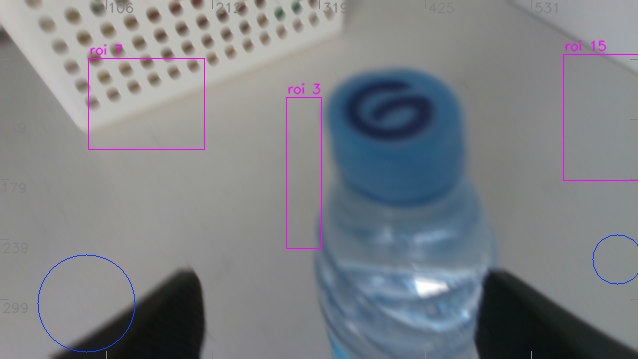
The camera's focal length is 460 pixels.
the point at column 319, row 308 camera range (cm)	25.1
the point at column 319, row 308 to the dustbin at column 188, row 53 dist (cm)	20.7
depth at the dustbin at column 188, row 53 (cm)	33.6
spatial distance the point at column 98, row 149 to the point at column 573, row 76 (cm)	37.8
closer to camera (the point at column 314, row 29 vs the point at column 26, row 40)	point at column 26, row 40
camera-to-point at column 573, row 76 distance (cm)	37.1
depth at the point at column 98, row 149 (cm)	34.5
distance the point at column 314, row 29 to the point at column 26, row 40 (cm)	21.4
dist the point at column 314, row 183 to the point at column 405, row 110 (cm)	9.8
